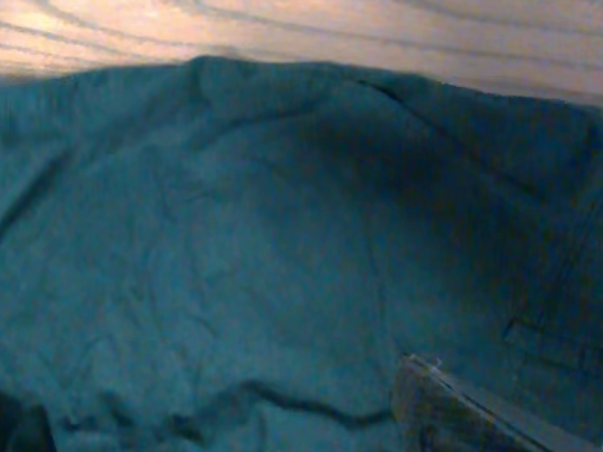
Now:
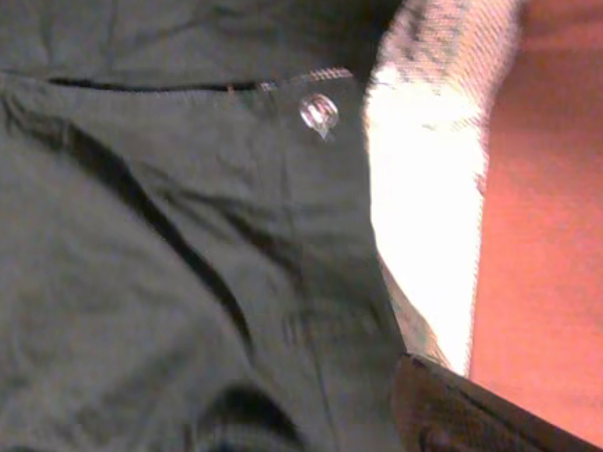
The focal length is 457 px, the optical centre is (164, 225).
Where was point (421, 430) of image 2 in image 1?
on the gripper
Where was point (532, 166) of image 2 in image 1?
out of view
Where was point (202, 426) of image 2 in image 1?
out of view
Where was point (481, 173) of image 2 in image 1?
out of view
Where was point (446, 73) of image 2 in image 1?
out of view
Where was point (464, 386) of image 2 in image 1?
on the gripper
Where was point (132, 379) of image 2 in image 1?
out of view
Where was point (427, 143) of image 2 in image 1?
out of view
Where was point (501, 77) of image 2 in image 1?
out of view
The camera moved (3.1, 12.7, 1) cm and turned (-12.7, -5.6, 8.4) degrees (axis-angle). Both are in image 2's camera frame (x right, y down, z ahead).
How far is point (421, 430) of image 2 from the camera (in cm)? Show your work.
Same point in image 1: it moves with the camera, so can't triangulate
Estimated depth: about 8.2 cm
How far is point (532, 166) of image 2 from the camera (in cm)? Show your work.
Same point in image 1: out of view, so can't triangulate
Estimated depth: about 21.1 cm
